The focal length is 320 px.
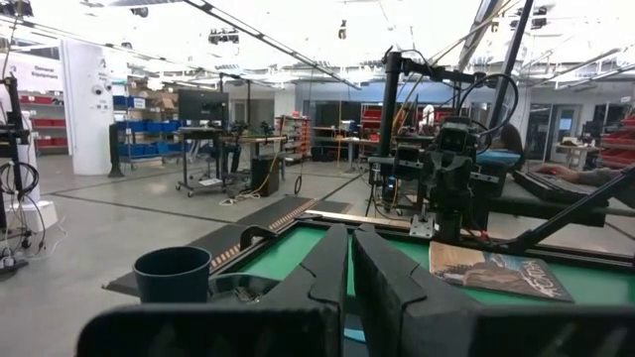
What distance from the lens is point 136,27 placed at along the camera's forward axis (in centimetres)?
449.1

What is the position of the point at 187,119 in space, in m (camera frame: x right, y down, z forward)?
(-1.648, -0.766, 3.962)

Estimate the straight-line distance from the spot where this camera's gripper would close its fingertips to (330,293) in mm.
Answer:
48

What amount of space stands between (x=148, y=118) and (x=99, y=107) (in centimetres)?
60.3

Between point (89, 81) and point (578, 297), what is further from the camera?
point (89, 81)

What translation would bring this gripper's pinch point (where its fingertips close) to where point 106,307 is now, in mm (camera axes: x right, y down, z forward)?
(-1165, 665, 1609)

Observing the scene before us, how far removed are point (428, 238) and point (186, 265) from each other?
0.44m

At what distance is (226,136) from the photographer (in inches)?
155.88

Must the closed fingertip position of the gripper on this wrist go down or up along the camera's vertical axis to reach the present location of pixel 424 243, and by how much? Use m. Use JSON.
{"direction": "down", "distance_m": 0.100}

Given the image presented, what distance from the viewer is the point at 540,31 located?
4137 mm

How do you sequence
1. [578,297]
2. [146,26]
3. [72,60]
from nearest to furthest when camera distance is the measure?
1. [578,297]
2. [72,60]
3. [146,26]

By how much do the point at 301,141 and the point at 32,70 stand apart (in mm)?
3651

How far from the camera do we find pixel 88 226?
274.9 cm

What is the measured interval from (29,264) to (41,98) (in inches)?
132.39

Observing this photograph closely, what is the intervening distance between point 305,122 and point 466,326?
4994mm

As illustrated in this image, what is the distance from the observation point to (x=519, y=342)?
0.04 metres

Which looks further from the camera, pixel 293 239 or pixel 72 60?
pixel 72 60

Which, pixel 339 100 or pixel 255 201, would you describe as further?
pixel 339 100

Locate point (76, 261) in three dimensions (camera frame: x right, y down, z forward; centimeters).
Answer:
(-167.4, 55.0, 218.6)

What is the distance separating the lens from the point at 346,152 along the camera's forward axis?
5.01 m

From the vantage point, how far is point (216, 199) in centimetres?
341.2

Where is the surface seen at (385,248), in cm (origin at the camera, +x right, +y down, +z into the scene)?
(1.7, 1.8, 8.4)

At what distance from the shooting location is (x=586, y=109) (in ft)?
14.05

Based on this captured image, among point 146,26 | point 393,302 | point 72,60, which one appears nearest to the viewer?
point 393,302

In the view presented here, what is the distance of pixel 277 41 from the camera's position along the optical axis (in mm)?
4639

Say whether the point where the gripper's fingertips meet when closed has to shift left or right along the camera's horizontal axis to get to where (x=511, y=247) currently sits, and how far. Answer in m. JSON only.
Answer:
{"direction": "right", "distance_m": 0.333}

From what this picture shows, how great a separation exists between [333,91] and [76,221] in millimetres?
3611
